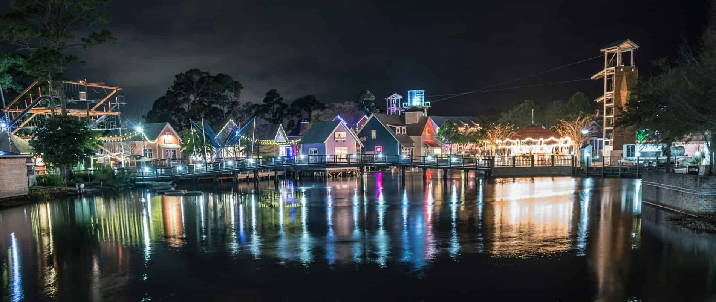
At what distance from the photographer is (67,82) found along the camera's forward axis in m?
41.2

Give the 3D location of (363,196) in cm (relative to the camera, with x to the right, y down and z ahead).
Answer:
(35, 310, 2986)

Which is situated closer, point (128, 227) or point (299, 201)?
point (128, 227)

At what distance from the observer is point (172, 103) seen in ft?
229

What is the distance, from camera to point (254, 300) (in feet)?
35.2

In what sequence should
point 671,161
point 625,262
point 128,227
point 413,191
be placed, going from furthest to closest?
point 671,161 > point 413,191 > point 128,227 > point 625,262

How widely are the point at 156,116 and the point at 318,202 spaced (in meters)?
58.1

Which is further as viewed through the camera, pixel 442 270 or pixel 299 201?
pixel 299 201

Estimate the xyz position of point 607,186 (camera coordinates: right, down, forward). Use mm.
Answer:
(18862, 2680, 32969)

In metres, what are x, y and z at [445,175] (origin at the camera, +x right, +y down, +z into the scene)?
(7.96, 2.27, 39.75)

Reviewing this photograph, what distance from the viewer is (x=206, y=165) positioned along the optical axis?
3997 cm

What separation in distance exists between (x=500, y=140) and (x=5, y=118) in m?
51.3

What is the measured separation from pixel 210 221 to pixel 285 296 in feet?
37.0

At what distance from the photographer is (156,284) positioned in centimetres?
1203

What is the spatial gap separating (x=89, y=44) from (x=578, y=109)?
70.0 m

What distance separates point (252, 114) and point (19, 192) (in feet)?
132

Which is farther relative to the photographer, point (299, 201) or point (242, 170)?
point (242, 170)

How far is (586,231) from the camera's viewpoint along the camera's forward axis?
17406 millimetres

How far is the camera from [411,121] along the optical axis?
69812 mm

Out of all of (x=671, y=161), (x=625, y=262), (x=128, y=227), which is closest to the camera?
(x=625, y=262)

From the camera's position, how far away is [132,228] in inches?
773

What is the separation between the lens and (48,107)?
4066cm

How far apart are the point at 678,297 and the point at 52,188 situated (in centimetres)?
3562
